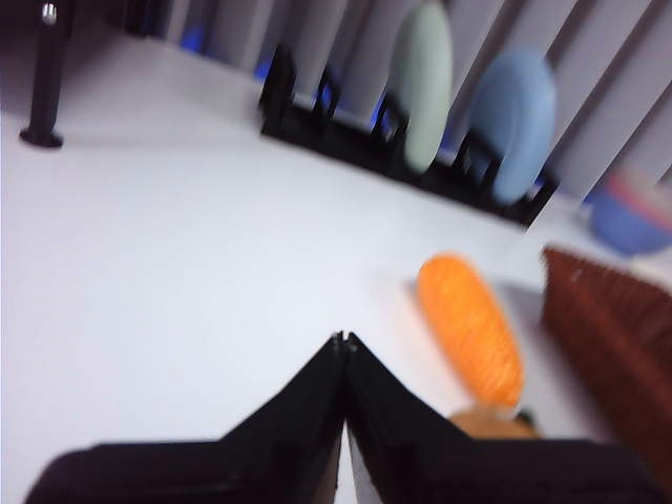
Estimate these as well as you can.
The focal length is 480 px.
what is distance between the corn at (469,328) and the spot at (323,338) -> about 0.102 metres
How much deeper does the spot at (615,347) sit in the image than the spot at (56,444)? -> about 0.166 metres
Tell me the distance from the camera to the corn at (469,328). -> about 0.331 metres
Does the camera see the spot at (364,214) from a shorter distance than the spot at (447,443)? -> no
The spot at (86,204) and the spot at (455,32): which of them is farther from the lens? -> the spot at (455,32)
Judge whether the spot at (323,338) lies more than 0.15 metres away from the camera. -> yes
